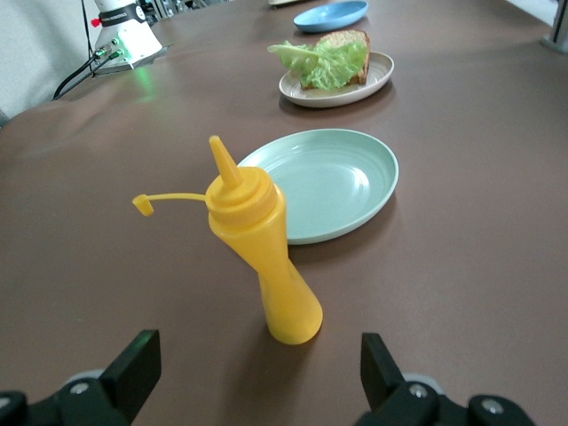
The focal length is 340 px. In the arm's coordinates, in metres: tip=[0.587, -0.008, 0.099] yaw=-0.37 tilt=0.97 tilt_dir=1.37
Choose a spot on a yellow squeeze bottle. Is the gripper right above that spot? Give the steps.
Yellow squeeze bottle: at (245, 203)
Where the gripper would land: (306, 411)
Gap right in the image ≈ 0.002 m
Gap up in the image ≈ 0.051 m
Image right, in the arm's axes = (cos(yaw), sin(yaw)) = (cos(-0.37), sin(-0.37)) = (0.932, -0.362)
Image up, in the arm's axes = (-sin(yaw), cos(yaw)) = (0.362, 0.932)
Move = gap right × image right + gap up × image up = 0.002 × (0.932, -0.362) + 0.051 × (0.362, 0.932) = (0.020, 0.047) m
New position = tip + move = (0.587, -0.008) + (0.020, 0.047) = (0.607, 0.039) m
Distance to move = √(0.020² + 0.047²) = 0.051 m
Lined up (within 0.02 m)? 0.051 ≥ 0.02, so no
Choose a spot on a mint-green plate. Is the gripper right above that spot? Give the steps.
Mint-green plate: at (335, 175)
Where the gripper would land: (306, 411)
Gap right in the image ≈ 0.051 m
Gap up in the image ≈ 0.252 m
Image right, in the arm's axes = (cos(yaw), sin(yaw)) = (cos(-0.37), sin(-0.37)) = (0.932, -0.362)
Image up, in the arm's axes = (-sin(yaw), cos(yaw)) = (0.362, 0.932)
Move = gap right × image right + gap up × image up = 0.051 × (0.932, -0.362) + 0.252 × (0.362, 0.932) = (0.139, 0.216) m
New position = tip + move = (0.587, -0.008) + (0.139, 0.216) = (0.726, 0.208) m
Distance to move = √(0.139² + 0.216²) = 0.257 m
Lined up (within 0.02 m)? 0.257 ≥ 0.02, so no
